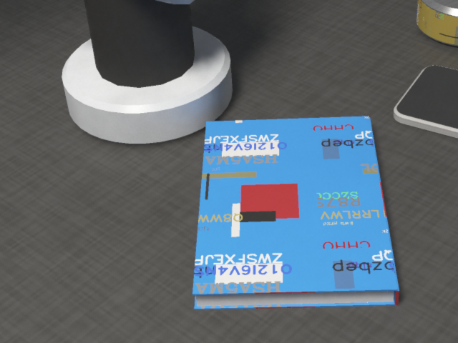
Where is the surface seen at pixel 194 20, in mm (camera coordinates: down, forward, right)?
(-135, 801, -31)

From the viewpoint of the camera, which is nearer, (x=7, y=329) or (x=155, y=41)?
(x=7, y=329)

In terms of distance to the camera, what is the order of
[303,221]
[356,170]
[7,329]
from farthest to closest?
[356,170] > [303,221] > [7,329]

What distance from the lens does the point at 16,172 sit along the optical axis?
641 mm

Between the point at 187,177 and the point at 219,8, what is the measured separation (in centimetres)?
24.6

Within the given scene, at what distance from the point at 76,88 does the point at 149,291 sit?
0.19 metres

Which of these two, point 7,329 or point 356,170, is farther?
point 356,170

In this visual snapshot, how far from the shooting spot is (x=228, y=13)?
2.646 feet

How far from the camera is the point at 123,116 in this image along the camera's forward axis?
63.9 cm

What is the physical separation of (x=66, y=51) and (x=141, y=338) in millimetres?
339

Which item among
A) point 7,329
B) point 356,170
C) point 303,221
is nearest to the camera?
point 7,329

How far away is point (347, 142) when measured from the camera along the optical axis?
0.62m

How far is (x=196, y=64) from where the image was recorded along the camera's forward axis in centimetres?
67.5

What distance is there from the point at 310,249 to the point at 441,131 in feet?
0.54

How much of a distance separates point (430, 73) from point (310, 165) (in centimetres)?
15.3

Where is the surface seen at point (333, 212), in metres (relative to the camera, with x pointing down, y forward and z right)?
(0.026, 0.567, 0.066)

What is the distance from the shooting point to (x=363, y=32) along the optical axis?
76.6cm

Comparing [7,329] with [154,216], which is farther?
[154,216]

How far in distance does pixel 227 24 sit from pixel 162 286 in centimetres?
32.1

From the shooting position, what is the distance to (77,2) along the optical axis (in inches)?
33.13

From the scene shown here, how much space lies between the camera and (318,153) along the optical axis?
2.020 ft

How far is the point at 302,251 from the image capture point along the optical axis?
1.774 feet

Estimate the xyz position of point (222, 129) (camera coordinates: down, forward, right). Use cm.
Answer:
(-3.0, 64.4, -0.5)
